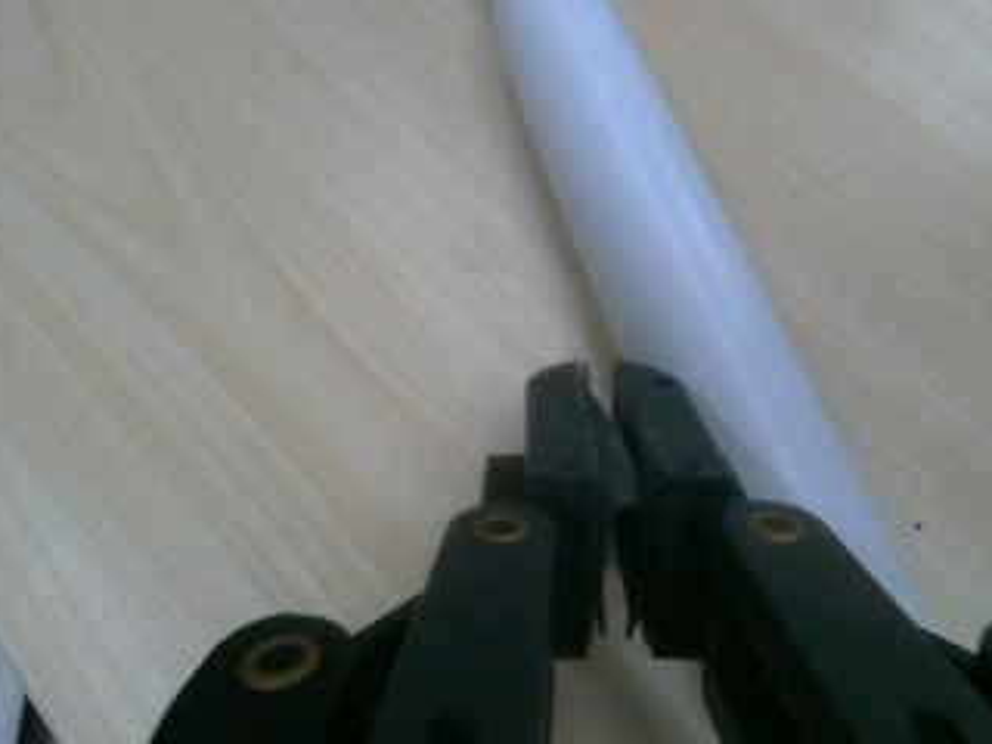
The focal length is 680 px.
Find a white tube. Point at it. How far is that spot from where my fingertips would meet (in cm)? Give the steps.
Where the fingertips would meet: at (588, 410), depth ≈ 11.2 cm
White tube: at (692, 323), depth ≈ 9.4 cm
Ahead = object depth - fingertip depth = 9.4 - 11.2 = -1.8 cm
Right of the fingertips ≈ 1.3 cm
Down from the fingertips ≈ -1.3 cm
Total distance = sqrt(ahead^2 + right^2 + down^2) = sqrt((-1.8)^2 + 1.3^2 + (-1.3)^2) = 2.6 cm
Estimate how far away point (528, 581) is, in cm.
6.1
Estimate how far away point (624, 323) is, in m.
0.100
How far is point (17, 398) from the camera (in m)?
0.122
